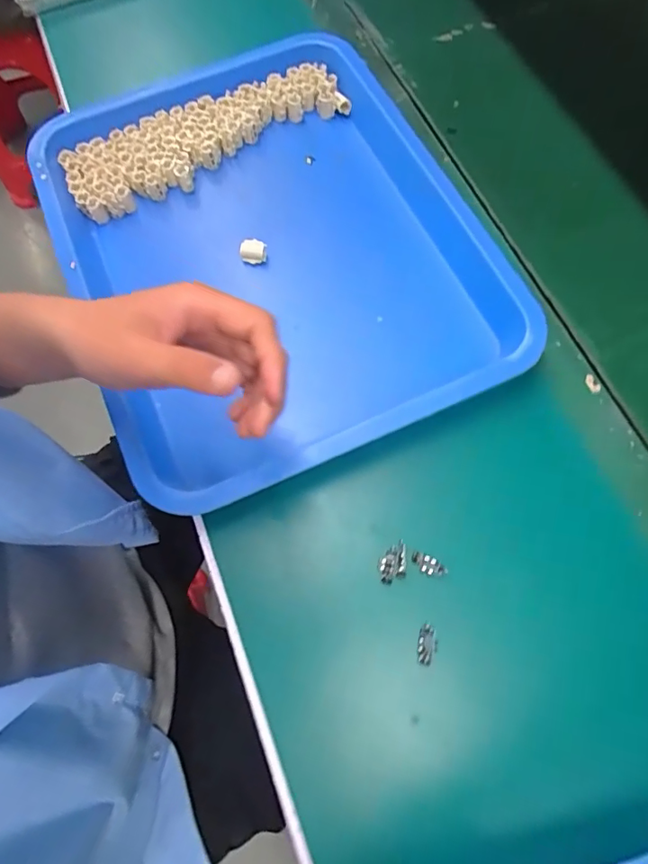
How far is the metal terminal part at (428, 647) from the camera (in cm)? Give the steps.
Opposite edges: (430, 624), (423, 666)
True size ~ 2.9 cm
Apparent size = sqrt((430 - 423)**2 + (666 - 624)**2) = 43 px
Focal length ~ 510 px
Distance = focal length * true size / apparent size = 510 * 2.9 / 43 = 34.4 cm
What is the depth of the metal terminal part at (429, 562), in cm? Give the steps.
Opposite edges: (411, 555), (446, 573)
True size ~ 2.9 cm
Apparent size = sqrt((446 - 411)**2 + (573 - 555)**2) = 39 px
Distance = focal length * true size / apparent size = 510 * 2.9 / 39 = 37.9 cm
